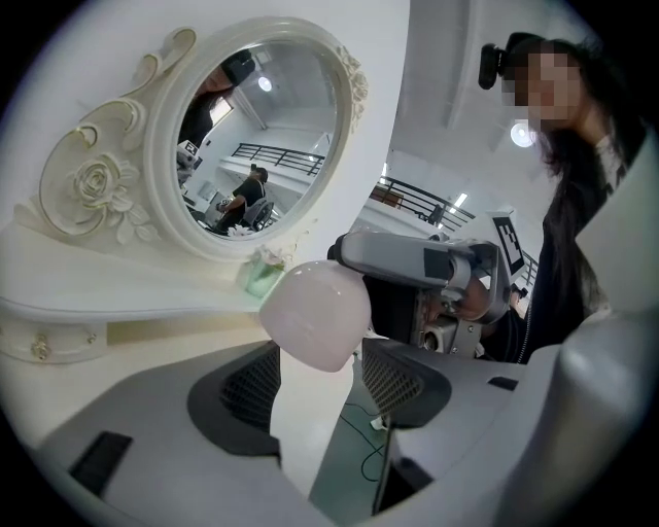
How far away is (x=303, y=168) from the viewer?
397.6 cm

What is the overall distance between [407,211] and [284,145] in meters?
4.463

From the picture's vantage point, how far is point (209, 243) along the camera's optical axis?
10.54 inches

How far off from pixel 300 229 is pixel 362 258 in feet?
1.467

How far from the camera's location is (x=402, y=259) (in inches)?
4.23

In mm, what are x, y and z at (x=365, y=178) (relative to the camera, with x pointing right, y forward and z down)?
(236, 871, -523)

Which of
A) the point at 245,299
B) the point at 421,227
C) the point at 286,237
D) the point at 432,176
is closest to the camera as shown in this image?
the point at 245,299

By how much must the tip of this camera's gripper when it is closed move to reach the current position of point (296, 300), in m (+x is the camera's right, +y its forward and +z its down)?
(-0.029, -0.005, -0.028)

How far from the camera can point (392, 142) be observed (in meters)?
3.800

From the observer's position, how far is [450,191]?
4.016 m

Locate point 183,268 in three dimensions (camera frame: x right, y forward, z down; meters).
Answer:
(-0.279, 0.239, 0.010)

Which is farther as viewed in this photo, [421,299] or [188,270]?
[188,270]

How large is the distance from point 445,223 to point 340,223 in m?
3.651

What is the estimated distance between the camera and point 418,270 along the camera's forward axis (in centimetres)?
10.6

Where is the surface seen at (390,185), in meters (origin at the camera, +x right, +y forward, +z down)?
(1.519, 3.301, -1.843)

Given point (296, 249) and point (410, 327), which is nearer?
point (410, 327)

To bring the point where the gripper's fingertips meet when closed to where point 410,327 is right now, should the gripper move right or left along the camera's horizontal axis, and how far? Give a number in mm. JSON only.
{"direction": "right", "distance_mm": 71}

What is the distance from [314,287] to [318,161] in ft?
15.777

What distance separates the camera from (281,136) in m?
4.463

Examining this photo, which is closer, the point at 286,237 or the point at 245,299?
the point at 245,299

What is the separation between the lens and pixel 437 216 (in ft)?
9.806

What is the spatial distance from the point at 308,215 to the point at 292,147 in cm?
534.0

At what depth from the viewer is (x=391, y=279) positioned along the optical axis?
0.366ft

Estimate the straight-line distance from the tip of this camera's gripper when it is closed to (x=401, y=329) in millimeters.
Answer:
68

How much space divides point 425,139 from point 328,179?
503.8cm

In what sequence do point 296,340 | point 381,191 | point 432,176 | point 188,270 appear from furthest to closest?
point 432,176
point 381,191
point 188,270
point 296,340

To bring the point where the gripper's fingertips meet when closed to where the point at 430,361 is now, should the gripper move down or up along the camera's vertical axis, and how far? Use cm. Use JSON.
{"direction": "up", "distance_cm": 1.7}
